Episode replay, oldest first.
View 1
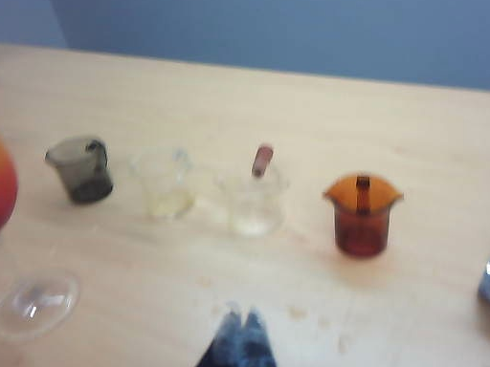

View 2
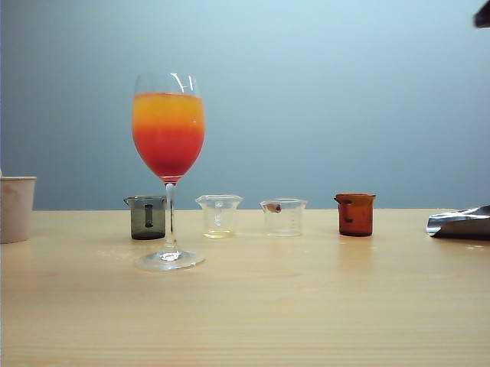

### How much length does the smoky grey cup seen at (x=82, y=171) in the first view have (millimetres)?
80

